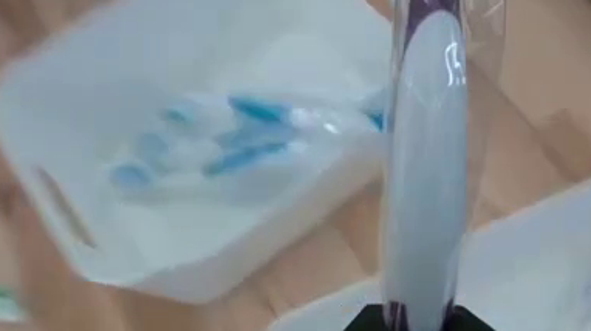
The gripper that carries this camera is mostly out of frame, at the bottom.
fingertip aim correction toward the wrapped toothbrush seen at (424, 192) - Right: 0.0 in; up: 1.1 in.
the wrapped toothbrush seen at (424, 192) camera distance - 4.0 in.
